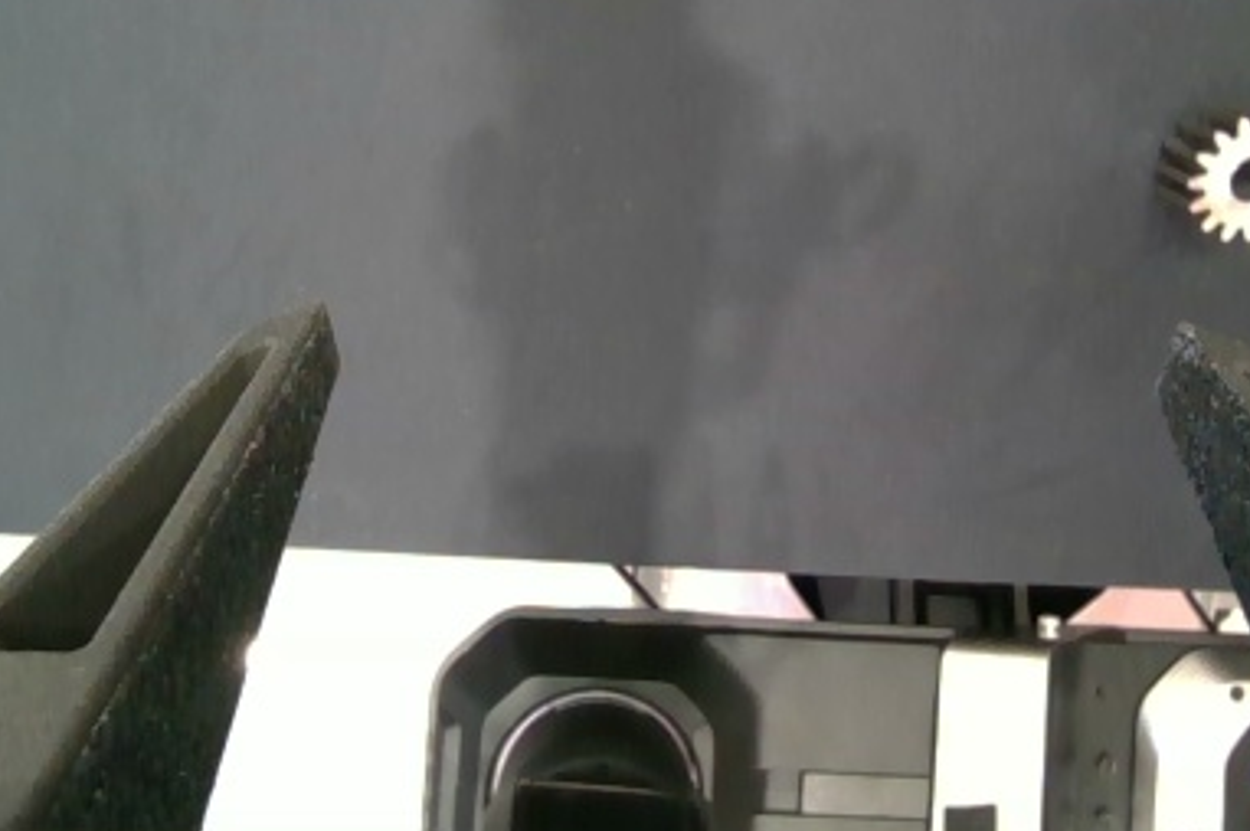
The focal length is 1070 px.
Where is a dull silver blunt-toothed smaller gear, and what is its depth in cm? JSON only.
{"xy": [1238, 165], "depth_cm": 35.2}
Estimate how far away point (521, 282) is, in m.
0.378
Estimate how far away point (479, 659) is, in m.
0.469
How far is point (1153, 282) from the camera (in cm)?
38.3
